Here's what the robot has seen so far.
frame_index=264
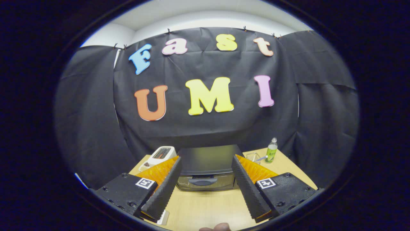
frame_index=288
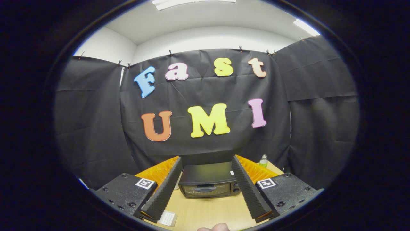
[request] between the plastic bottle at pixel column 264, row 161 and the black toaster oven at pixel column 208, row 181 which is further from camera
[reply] plastic bottle
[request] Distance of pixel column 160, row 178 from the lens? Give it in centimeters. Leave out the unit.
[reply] 8.3
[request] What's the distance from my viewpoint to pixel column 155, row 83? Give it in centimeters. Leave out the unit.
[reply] 89.9
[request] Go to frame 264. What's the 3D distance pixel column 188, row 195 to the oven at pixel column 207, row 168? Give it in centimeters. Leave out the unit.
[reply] 21.3
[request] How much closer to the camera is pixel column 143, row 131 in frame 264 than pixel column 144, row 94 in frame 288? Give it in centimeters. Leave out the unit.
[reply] 13.4
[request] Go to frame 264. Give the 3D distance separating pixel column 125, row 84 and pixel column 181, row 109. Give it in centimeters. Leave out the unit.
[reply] 62.5
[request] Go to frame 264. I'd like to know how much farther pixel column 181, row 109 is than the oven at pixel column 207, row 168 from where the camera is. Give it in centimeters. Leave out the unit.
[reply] 39.2
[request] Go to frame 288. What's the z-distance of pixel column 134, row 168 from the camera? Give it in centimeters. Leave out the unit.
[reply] 76.6
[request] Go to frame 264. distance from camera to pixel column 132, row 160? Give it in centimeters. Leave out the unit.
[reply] 75.7
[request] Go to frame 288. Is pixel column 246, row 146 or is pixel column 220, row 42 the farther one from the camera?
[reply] pixel column 220, row 42
